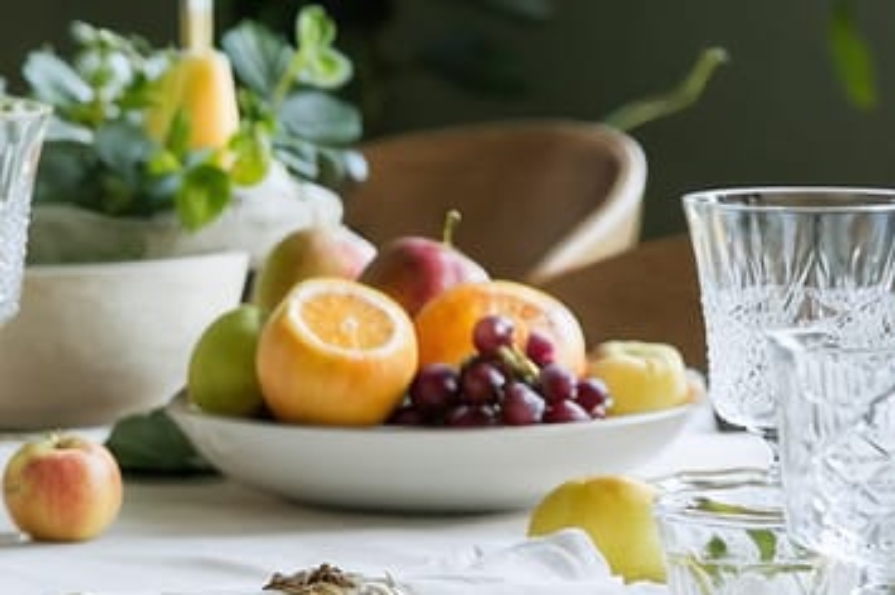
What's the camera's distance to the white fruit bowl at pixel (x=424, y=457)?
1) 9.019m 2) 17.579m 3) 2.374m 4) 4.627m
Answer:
3
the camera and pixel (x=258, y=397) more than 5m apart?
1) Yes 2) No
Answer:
2
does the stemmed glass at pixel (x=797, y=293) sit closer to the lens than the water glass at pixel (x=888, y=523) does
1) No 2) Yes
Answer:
1
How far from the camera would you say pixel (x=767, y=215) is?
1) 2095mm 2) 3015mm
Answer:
1
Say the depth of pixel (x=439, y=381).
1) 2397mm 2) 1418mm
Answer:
1
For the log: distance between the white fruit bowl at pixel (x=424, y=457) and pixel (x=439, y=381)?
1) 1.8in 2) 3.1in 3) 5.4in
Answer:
1
